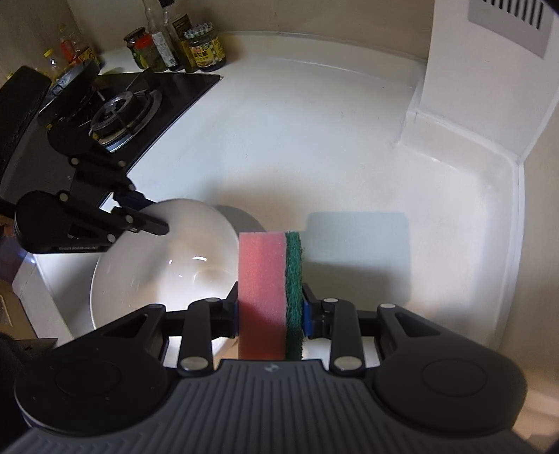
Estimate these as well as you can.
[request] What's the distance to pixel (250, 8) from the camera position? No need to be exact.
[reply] around 37 centimetres
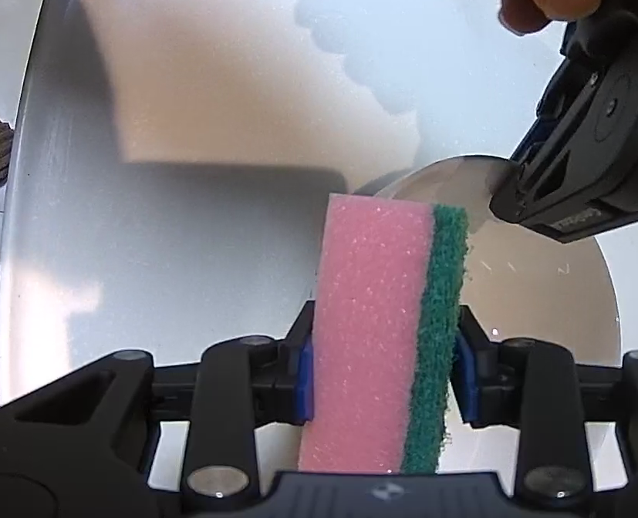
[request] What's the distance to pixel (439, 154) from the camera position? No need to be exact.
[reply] around 28 centimetres
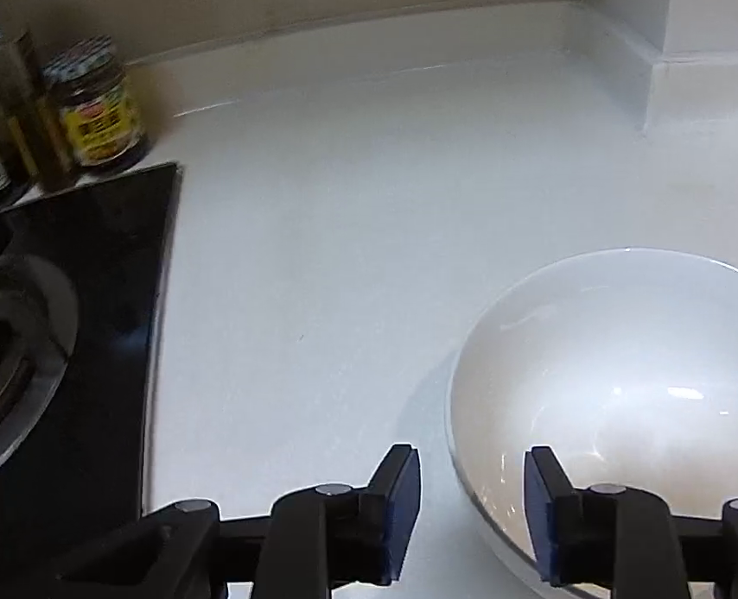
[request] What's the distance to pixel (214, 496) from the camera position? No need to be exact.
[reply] around 27 centimetres
